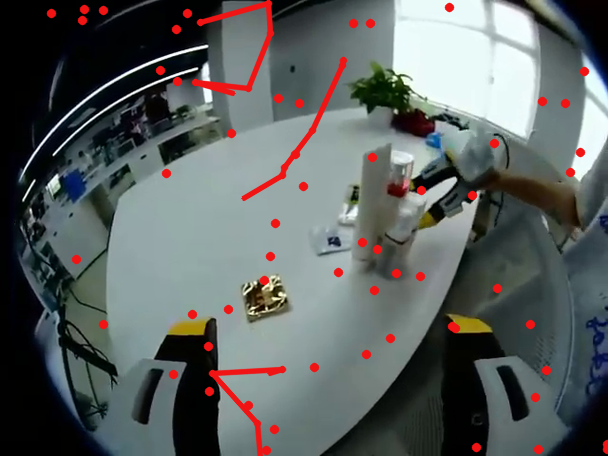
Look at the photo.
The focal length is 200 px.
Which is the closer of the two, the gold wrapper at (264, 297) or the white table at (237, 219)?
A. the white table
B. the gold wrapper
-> B. the gold wrapper
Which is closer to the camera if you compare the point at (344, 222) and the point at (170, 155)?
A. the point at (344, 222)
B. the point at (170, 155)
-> A. the point at (344, 222)
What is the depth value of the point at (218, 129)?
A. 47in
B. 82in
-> B. 82in
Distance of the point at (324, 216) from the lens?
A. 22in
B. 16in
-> B. 16in
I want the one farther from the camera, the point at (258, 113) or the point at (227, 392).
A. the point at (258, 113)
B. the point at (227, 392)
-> A. the point at (258, 113)
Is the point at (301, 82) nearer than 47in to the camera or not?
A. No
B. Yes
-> A. No
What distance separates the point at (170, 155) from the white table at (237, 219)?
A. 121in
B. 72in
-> A. 121in
